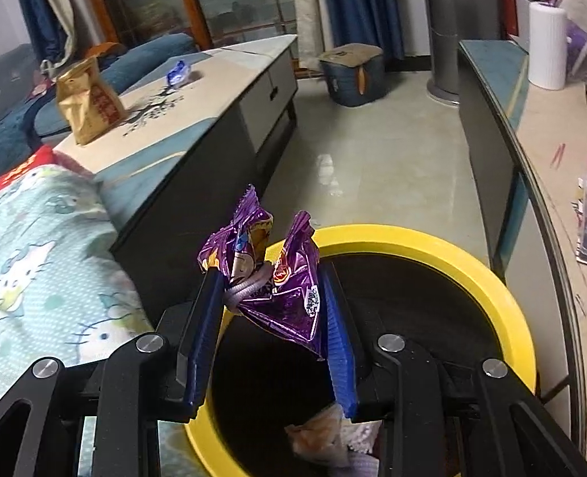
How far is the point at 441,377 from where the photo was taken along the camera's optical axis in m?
0.072

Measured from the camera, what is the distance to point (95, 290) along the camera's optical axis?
28.0cm

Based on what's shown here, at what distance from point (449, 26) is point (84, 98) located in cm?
149.4

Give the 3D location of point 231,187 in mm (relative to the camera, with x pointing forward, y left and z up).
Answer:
(1008, 182, 149)

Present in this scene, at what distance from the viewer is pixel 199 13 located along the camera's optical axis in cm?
199.6

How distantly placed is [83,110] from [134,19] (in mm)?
1881

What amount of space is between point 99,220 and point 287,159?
1.068 meters

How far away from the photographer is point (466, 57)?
32.11 inches

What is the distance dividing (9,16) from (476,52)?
3.794m

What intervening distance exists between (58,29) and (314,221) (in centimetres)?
242.8

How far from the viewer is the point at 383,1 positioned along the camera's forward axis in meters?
1.489

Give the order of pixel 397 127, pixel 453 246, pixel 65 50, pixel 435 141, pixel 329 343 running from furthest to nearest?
pixel 65 50
pixel 397 127
pixel 435 141
pixel 453 246
pixel 329 343

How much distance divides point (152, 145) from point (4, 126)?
6.228 feet

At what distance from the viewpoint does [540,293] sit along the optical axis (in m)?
0.420

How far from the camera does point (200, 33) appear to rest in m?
2.072

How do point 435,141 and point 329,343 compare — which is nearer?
point 329,343

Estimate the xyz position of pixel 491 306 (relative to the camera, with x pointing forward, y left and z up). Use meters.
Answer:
(0.259, -0.167, -0.061)

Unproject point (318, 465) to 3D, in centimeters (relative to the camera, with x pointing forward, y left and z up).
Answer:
(33.3, -3.3, -25.6)

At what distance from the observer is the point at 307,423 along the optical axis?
0.364 metres

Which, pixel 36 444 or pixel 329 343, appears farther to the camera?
pixel 329 343

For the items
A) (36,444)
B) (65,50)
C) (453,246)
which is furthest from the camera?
(65,50)

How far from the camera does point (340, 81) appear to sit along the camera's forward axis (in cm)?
155.8

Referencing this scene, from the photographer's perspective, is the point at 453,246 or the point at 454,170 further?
the point at 454,170
